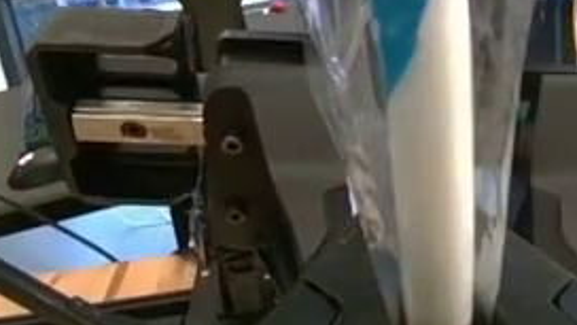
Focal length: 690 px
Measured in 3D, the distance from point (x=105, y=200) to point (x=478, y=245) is 142 millimeters.
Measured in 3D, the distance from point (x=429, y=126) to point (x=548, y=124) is 87 millimeters.
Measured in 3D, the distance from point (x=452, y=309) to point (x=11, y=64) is 4013 millimeters.
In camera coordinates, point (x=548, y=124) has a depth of 146 millimeters.
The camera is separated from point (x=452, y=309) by 74 millimeters.
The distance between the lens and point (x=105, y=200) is 198 millimeters.
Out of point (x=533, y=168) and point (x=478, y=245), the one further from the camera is point (x=533, y=168).
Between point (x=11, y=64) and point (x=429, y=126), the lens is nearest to point (x=429, y=126).
